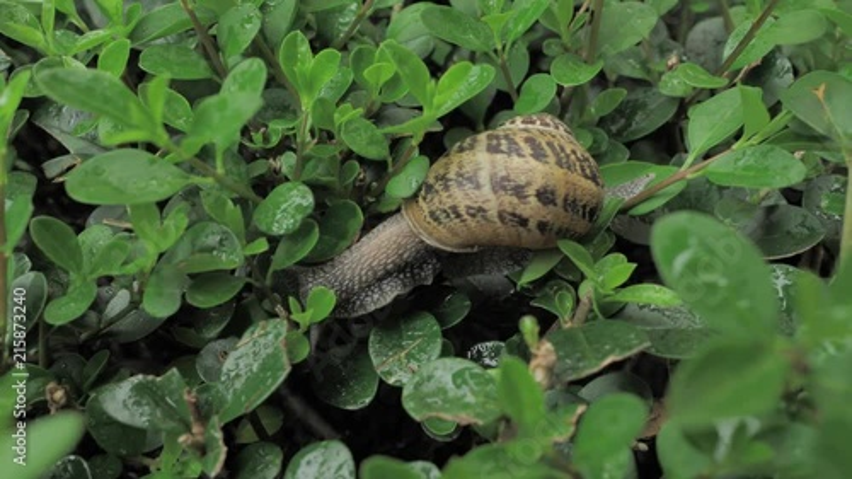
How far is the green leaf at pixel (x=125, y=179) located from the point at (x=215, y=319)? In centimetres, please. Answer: The actual distance between the green leaf at pixel (x=125, y=179) and the point at (x=215, y=319) is close to 4.6 cm.
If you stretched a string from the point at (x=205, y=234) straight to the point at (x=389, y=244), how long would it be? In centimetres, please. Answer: The estimated distance from the point at (x=389, y=244) to the point at (x=205, y=234) is 6.0 cm.
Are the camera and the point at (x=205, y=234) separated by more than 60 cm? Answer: no
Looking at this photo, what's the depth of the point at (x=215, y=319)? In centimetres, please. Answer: The point at (x=215, y=319) lies at roughly 28.6 cm from the camera.
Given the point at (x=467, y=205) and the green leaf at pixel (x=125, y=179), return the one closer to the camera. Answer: In the comparison between the point at (x=467, y=205) and the green leaf at pixel (x=125, y=179), the closer to the camera is the green leaf at pixel (x=125, y=179).
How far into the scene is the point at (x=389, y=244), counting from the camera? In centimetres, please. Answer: The point at (x=389, y=244) has a depth from the camera of 32.4 cm.
